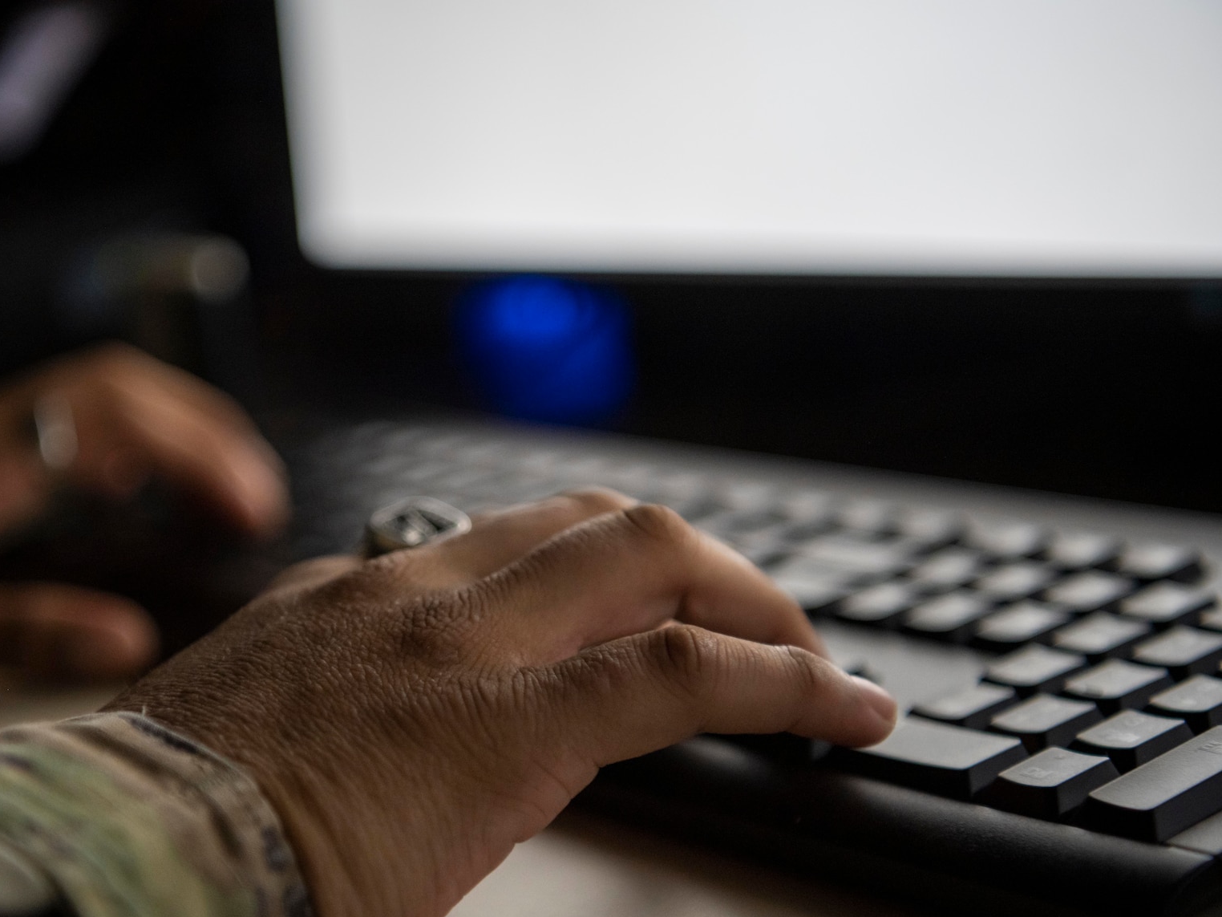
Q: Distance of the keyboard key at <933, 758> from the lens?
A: It's about 29.0 cm away.
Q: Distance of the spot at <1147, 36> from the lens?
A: It's about 39.7 cm away.
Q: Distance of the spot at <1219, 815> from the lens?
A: It's about 27.4 cm away.
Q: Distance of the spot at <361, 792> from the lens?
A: It's about 27.5 cm away.
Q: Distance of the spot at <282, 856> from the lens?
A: It's about 26.4 cm away.
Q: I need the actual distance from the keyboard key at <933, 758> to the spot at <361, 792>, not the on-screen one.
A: I'd say 8.7 cm.
